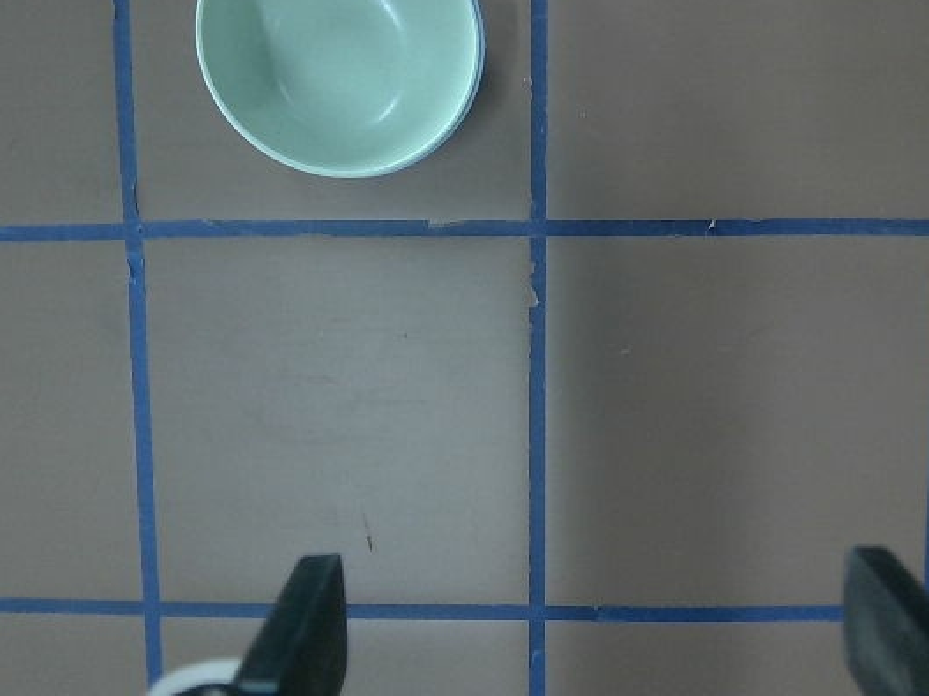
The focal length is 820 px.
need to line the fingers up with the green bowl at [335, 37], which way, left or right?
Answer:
left
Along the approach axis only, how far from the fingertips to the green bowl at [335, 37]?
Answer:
32.0 centimeters
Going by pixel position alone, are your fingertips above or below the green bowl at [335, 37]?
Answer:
below
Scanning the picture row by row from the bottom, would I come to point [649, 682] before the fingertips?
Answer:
yes
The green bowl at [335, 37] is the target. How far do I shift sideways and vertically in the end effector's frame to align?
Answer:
left 12.2 centimeters; up 15.7 centimeters
